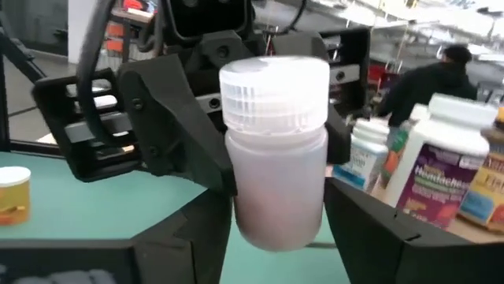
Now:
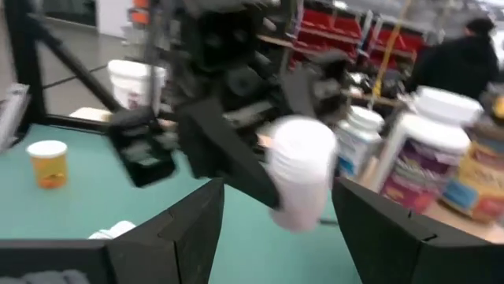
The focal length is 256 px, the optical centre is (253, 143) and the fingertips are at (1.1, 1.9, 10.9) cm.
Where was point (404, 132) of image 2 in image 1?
[420, 139]
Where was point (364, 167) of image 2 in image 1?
[374, 180]
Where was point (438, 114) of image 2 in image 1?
[455, 118]
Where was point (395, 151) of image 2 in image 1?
[413, 159]
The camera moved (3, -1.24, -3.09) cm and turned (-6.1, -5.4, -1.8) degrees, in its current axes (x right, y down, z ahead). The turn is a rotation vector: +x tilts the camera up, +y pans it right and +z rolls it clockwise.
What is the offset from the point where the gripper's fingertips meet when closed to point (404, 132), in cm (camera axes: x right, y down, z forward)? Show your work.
Match in image 1: (420, 139)
Lens distortion: small
Corrected for the turn = (420, 139) rotated by (6.1, 5.4, 1.8) degrees = (459, 116)
Shift in x = 459 - 404 = 55 px
Pixels from centre = 459 - 253 = 206 px
Depth = (focal length * move right - pixels from centre * move ahead) / shift = (256 * 3 - 206 * (-3.09)) / 55 = (768 - (-636.54)) / 55 = 1404.54 / 55 = 25.5 cm
Right of the camera ~ 15.2 cm
Down from the camera ~ -1.1 cm
Offset = (right, down, depth) - fingertips = (15.2, -1.1, 25.5) - (1.1, 1.9, 10.9) = (14.1, -3.0, 14.6) cm
Between the fingers? no
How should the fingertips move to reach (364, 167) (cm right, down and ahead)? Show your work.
Match in image 1: (374, 180)
Lens distortion: small
Corrected for the turn = (374, 180) rotated by (6.1, 5.4, 1.8) degrees = (403, 158)
Shift in x = 403 - 364 = 39 px
Pixels from centre = 403 - 253 = 150 px
Depth = (focal length * move right - pixels from centre * move ahead) / shift = (256 * 3 - 150 * (-3.09)) / 39 = (768 - (-463.5)) / 39 = 1231.5 / 39 = 31.6 cm
Right of the camera = (x - centre x) * depth / focal length = (364 - 253) * 31.6 / 256 = 13.7 cm
Down from the camera = (y - centre y) * depth / focal length = (167 - 143) * 31.6 / 256 = 3.0 cm
Offset = (right, down, depth) - fingertips = (13.7, 3.0, 31.6) - (1.1, 1.9, 10.9) = (12.6, 1.1, 20.7) cm
Between the fingers? no
